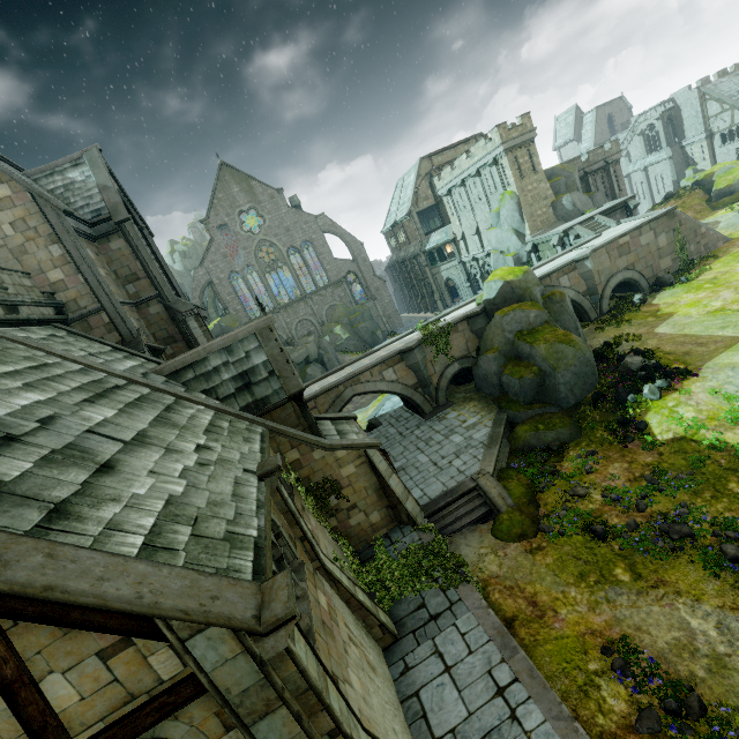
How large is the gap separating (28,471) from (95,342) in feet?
37.6

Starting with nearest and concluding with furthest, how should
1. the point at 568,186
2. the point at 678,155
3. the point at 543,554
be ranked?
1. the point at 543,554
2. the point at 568,186
3. the point at 678,155

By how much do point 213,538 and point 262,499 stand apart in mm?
2093

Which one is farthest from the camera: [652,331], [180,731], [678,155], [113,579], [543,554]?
[678,155]

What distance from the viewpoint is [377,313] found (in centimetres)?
5656

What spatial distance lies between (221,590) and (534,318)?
20.6 metres

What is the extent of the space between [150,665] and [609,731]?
9.62m

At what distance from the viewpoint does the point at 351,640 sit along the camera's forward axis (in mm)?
9289

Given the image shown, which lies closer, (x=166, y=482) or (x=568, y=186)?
(x=166, y=482)

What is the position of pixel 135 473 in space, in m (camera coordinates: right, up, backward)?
(-4.56, -2.04, -7.21)

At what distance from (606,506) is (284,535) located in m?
11.9

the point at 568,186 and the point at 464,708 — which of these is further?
the point at 568,186

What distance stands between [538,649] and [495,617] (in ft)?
3.99

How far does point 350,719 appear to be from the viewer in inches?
231

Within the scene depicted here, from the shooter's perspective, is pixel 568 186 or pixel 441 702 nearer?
pixel 441 702

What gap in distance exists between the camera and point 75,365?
11703 mm

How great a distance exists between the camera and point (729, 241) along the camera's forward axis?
3014 cm

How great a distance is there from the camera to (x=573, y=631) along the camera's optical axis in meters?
10.3

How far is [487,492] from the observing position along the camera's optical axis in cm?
1600

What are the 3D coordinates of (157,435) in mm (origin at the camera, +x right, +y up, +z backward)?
(-5309, -1664, -9258)

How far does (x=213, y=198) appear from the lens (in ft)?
161

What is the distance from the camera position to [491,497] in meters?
15.9

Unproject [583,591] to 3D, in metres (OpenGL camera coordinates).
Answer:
(6.58, -6.83, -11.36)
